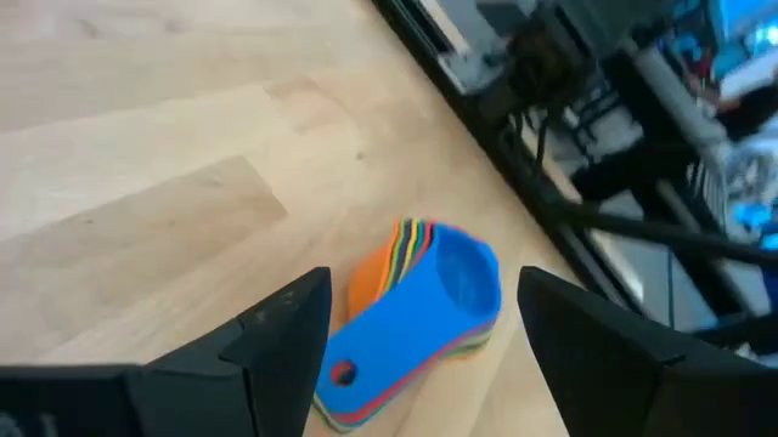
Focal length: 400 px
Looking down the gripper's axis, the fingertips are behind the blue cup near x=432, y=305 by 7 cm.
